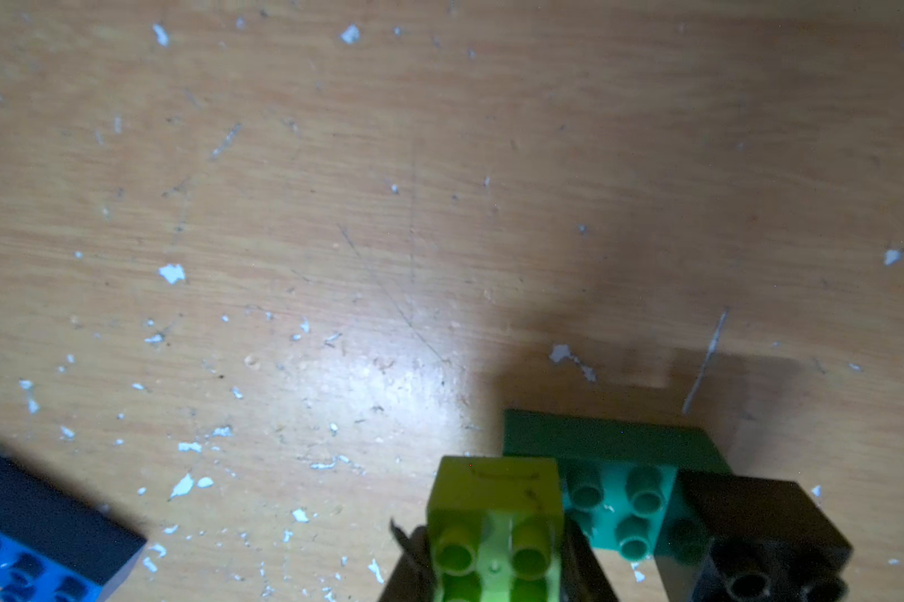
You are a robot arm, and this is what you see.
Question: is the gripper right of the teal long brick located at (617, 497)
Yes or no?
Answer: no

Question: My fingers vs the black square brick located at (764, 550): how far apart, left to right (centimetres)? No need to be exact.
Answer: 6 centimetres right

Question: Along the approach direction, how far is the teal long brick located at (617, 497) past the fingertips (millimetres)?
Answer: ~11 millimetres

